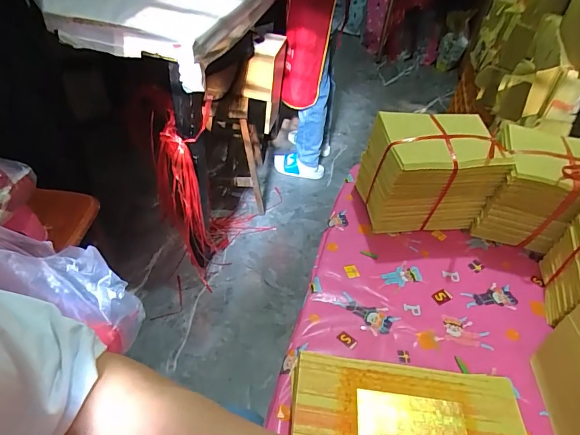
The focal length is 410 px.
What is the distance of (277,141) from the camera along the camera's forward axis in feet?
6.790

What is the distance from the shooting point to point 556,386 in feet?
1.568

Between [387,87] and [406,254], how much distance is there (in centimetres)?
212.1

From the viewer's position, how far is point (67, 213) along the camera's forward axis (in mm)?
1070

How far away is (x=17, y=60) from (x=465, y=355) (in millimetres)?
1097

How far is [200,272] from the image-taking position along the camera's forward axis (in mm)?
1456

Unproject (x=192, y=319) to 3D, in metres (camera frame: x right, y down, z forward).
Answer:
(-0.322, 0.336, 1.355)

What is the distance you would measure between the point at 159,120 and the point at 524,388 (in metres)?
1.293

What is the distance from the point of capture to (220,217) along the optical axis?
1716 mm

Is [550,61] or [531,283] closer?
[531,283]

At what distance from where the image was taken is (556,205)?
56.0cm

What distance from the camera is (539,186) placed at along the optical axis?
55.1 cm

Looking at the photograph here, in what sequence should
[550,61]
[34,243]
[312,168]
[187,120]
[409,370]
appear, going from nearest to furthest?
[409,370]
[34,243]
[187,120]
[550,61]
[312,168]

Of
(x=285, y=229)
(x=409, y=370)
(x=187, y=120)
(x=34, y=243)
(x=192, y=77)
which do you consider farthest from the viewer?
(x=285, y=229)

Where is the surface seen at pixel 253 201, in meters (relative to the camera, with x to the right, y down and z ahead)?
(-0.155, -0.068, 1.754)

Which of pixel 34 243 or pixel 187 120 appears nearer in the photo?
pixel 34 243

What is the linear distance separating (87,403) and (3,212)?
27.83 inches

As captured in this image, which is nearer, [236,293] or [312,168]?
[236,293]

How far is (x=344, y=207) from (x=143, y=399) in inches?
18.19

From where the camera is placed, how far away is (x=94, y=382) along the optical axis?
0.288 meters

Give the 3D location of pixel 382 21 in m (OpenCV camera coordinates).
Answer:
(0.581, -1.234, 2.604)

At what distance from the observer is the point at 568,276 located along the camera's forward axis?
0.538m

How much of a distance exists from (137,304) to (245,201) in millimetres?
1004
